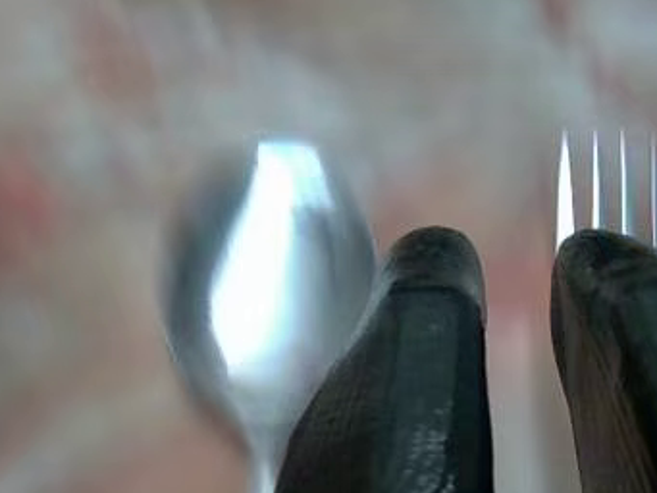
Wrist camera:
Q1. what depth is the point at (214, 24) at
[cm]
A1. 31.6 centimetres or so.

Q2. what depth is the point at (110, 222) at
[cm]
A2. 19.9 centimetres or so.

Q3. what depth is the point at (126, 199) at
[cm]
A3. 21.0 centimetres or so.

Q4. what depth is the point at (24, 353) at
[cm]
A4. 16.1 centimetres or so.

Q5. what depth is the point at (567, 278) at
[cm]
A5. 8.8 centimetres or so.

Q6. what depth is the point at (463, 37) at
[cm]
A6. 30.3 centimetres or so.

